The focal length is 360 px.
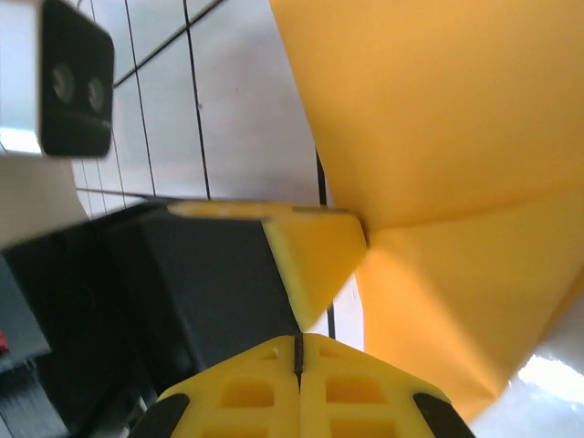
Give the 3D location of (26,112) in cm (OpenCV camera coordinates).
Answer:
(-7.0, -2.9, 9.5)

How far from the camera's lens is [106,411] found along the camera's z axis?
9.5 cm

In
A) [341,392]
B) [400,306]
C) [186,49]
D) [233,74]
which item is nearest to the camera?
[341,392]

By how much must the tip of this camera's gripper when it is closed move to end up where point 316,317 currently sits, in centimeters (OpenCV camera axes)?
(0.5, -0.7, 1.2)

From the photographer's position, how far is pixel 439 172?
0.102 metres

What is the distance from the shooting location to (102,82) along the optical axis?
122mm

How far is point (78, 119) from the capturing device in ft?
0.370

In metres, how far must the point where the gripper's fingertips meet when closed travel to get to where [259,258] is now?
0.028

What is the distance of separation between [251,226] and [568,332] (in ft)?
0.266

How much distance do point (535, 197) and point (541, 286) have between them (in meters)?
0.022

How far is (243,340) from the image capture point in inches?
4.10

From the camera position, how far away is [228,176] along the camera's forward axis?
0.640 feet

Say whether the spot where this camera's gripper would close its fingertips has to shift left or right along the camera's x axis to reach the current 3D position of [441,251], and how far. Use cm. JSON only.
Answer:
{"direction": "right", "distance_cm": 4.2}

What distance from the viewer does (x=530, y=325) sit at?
90mm

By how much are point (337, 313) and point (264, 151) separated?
0.079 metres

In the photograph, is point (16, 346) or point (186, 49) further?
point (186, 49)

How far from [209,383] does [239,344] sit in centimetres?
3.8

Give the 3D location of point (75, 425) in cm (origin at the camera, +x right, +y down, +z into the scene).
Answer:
(-5.0, 4.7, 8.2)

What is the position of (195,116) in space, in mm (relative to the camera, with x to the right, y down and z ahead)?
(-57, -63, 213)

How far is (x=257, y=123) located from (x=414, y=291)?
0.101 meters

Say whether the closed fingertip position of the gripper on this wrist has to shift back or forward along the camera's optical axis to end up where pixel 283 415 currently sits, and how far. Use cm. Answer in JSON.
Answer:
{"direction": "back", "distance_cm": 3.6}

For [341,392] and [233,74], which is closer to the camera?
[341,392]

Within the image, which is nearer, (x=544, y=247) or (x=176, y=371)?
(x=544, y=247)

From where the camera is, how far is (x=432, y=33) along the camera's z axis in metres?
0.096

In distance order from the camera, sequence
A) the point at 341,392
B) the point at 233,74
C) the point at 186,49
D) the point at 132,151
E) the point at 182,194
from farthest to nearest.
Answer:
1. the point at 132,151
2. the point at 182,194
3. the point at 186,49
4. the point at 233,74
5. the point at 341,392

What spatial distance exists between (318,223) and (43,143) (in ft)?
0.264

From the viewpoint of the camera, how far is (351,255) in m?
0.119
